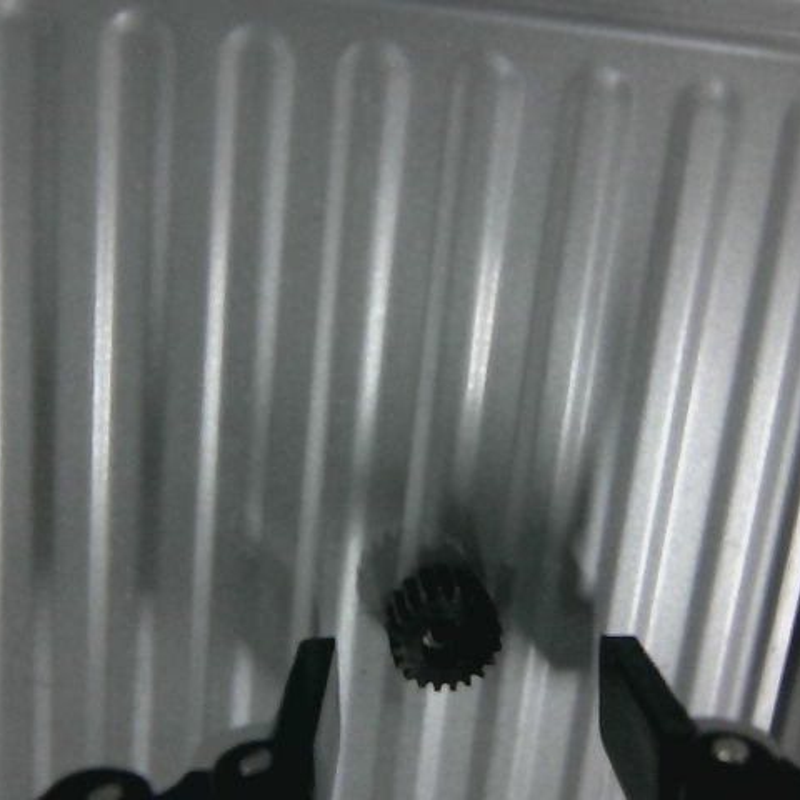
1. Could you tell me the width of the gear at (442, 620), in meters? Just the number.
0.021
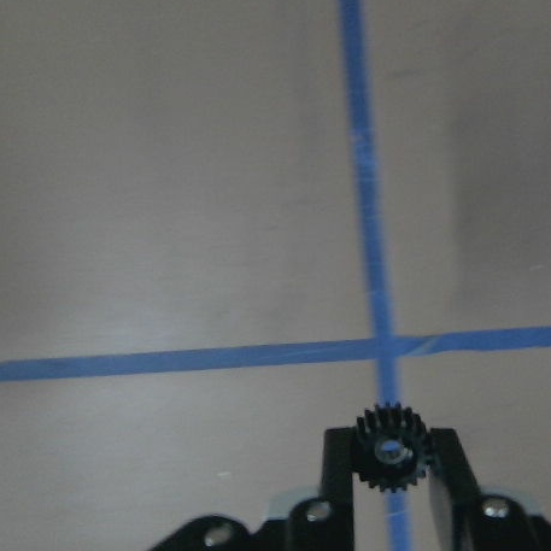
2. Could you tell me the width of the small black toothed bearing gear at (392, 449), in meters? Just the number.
0.020
